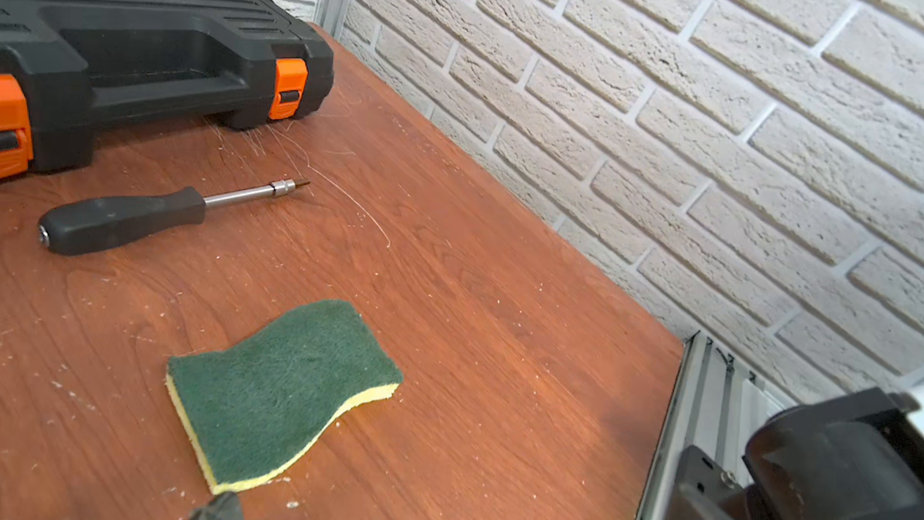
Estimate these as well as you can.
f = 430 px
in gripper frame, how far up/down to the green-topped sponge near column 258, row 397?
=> down 69 mm
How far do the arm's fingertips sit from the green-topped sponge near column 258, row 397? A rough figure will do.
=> 160 mm
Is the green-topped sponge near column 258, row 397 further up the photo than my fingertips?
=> yes
